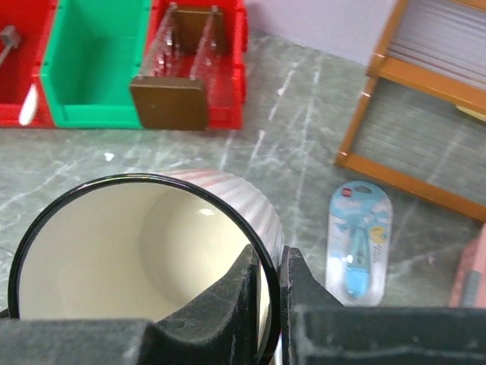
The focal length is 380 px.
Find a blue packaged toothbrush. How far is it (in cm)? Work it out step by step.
Position in the image: (359, 240)
Opposite edges: (327, 241), (389, 245)
Apparent span = sqrt((389 - 327)^2 + (245 - 241)^2) = 62 px
Actual span: about 7.7 cm
Distance from the camera = focal length * actual span / apparent span = 380 * 7.7 / 62 = 47.2 cm
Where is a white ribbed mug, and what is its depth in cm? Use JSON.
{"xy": [131, 253], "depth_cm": 16.3}
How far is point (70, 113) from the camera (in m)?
0.476
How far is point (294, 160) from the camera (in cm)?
50.8
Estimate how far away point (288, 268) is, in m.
0.113
